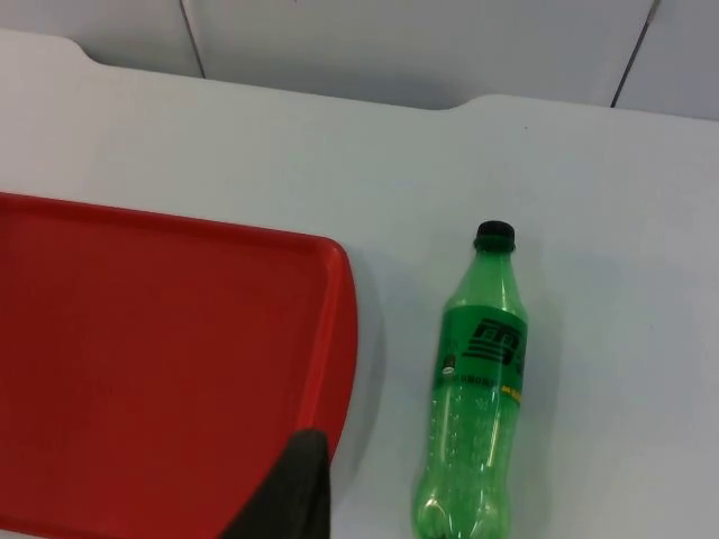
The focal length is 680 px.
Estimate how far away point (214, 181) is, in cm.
60.3
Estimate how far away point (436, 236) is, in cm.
57.0
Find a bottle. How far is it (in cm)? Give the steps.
Location: (461, 496)
Edge pixels: (434, 377), (521, 385)
Size in pixels = √((521 − 434)² + (385 − 377)²) = 87 px
Real size ≈ 5.8 cm
Depth = focal length × real size ÷ size in pixels = 680 × 5.8 ÷ 87 = 45.3 cm
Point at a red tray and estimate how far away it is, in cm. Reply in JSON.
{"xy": [171, 345], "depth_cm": 52.9}
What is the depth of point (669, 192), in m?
0.58
